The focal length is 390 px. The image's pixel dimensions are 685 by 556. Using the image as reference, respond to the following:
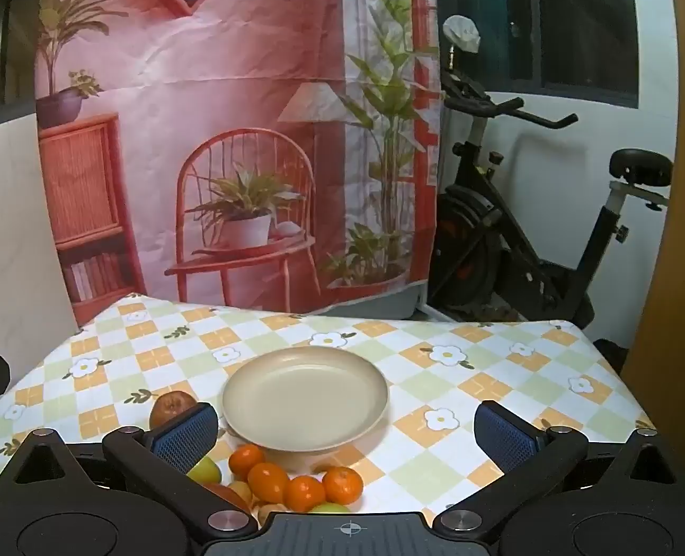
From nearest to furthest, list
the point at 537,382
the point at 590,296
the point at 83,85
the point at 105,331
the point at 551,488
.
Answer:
the point at 551,488 < the point at 537,382 < the point at 105,331 < the point at 83,85 < the point at 590,296

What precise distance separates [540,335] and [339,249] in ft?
2.573

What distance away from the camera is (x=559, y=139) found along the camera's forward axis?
4.234 feet

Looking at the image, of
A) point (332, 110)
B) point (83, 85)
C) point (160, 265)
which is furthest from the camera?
point (332, 110)

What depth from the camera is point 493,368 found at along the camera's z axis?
515 mm

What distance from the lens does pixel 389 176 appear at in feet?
4.230

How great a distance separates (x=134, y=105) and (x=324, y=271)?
2.529ft

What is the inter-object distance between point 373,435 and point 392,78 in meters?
1.128

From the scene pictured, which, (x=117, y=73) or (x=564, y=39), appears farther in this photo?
(x=564, y=39)

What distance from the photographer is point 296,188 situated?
3.699 ft

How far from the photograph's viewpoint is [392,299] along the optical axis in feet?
4.895

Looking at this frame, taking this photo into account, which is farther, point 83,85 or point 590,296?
point 590,296

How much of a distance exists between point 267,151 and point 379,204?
435mm

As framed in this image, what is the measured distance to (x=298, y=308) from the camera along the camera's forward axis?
1.264 m

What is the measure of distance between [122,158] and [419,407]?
2.826ft

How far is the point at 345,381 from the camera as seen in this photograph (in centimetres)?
49.0

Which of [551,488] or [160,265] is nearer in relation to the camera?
[551,488]

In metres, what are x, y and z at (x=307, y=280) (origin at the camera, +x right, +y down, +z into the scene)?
(-0.111, 0.007, 1.249)

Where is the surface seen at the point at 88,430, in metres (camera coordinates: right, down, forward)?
(-0.317, 0.182, 0.390)

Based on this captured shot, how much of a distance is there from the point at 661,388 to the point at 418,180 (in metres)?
1.020

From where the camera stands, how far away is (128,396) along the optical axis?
0.458m

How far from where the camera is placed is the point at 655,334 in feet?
2.134

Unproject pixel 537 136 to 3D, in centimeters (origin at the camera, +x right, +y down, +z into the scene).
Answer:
(77.3, -58.1, 137.2)
